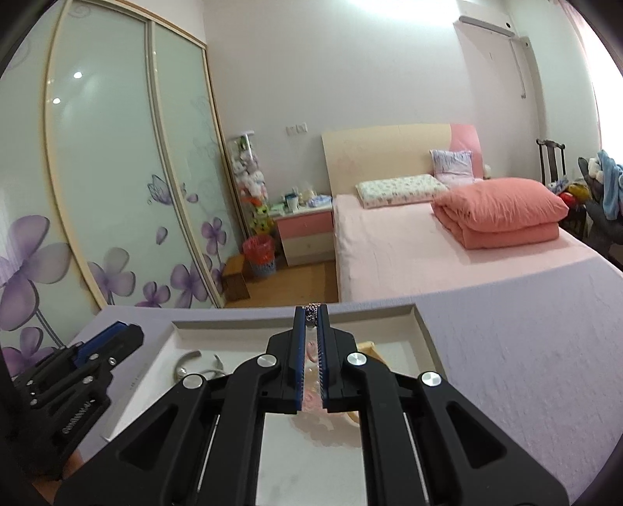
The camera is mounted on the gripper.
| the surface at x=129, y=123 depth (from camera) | 87 centimetres |
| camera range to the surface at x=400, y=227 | 127 centimetres |
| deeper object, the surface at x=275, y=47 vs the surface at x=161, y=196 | The surface at x=275, y=47 |
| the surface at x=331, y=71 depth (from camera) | 164 centimetres |
